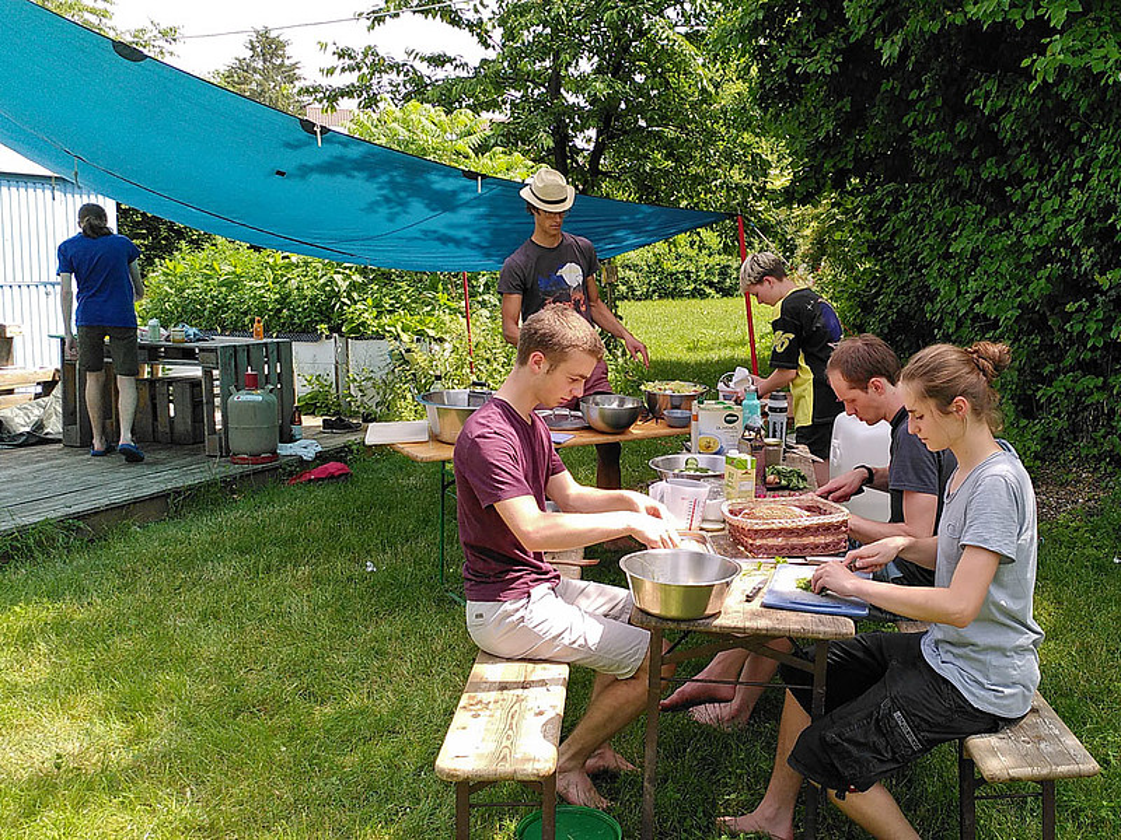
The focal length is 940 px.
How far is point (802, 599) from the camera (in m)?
2.12
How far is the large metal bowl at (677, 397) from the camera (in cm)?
410.9
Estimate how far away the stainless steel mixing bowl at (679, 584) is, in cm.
213.1
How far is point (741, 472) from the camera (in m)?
2.80
